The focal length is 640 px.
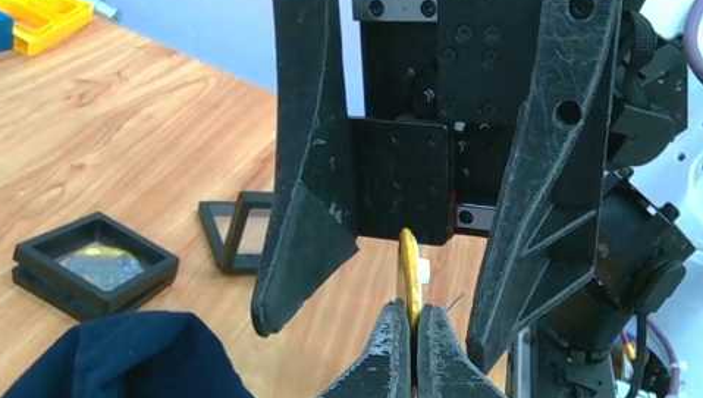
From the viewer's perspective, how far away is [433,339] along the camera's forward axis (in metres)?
0.113

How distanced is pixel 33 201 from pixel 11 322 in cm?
11.6

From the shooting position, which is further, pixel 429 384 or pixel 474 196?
pixel 474 196

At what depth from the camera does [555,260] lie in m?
0.212

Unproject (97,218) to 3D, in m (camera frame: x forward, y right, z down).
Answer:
(0.447, -0.169, 0.014)

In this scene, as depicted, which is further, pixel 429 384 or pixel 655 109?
pixel 655 109

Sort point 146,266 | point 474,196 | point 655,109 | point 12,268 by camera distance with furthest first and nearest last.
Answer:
point 146,266
point 12,268
point 655,109
point 474,196

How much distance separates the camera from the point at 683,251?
17.14 inches

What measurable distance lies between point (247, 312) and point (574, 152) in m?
0.303

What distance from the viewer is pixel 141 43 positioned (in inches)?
28.81

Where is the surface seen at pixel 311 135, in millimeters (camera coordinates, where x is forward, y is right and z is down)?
(214, -12, -20)

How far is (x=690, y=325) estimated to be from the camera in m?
0.611

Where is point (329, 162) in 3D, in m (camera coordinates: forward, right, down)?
(0.227, -0.007, -0.013)

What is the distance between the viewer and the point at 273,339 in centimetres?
43.0

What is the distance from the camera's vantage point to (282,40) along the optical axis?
23.1 cm

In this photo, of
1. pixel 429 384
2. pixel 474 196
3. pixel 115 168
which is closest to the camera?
pixel 429 384

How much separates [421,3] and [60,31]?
55.3cm

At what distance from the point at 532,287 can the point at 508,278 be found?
2.9 centimetres

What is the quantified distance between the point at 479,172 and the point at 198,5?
62.0cm

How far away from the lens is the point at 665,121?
0.317m

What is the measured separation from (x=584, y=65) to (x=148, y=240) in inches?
13.36

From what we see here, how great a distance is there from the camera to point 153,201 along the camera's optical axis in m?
0.512

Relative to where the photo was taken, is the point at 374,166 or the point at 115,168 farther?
the point at 115,168
